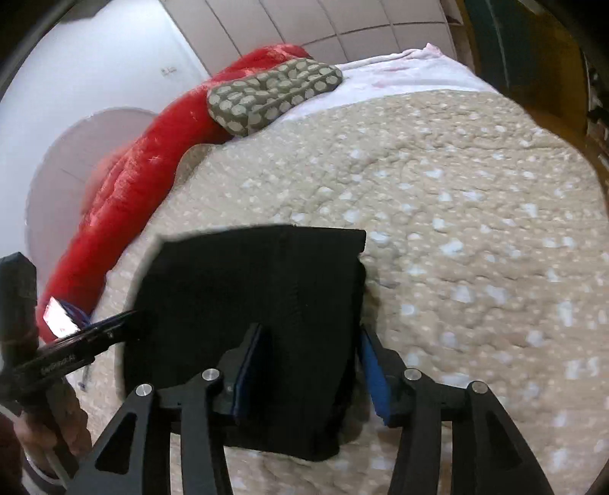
Q: does pixel [126, 360] sit closer to the lens than the red blanket at [126, 175] does
Write 1 for yes and 0 for no.
A: 1
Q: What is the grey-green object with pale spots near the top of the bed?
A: A small pillow
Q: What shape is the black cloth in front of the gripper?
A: Roughly rectangular
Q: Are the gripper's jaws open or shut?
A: Open
